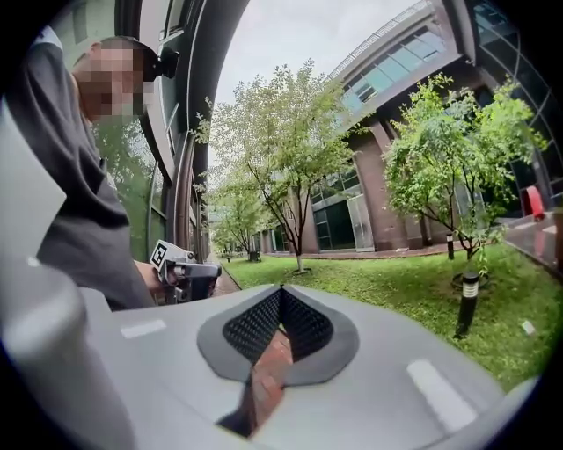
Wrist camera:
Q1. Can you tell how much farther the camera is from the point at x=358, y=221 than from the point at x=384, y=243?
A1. About 1.11 m.

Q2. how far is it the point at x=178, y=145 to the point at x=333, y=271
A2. About 5.48 m.

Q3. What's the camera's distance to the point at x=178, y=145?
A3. About 2.59 m.

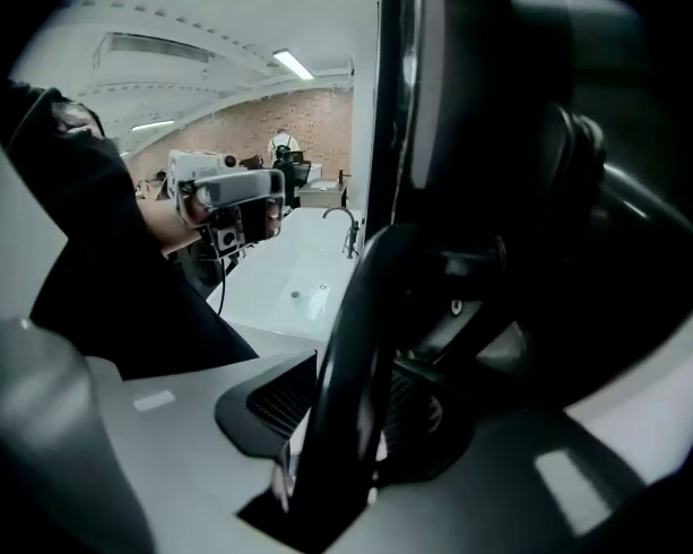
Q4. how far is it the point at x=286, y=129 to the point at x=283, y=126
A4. About 0.11 m.

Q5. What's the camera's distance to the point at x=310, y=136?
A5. About 2.77 m.

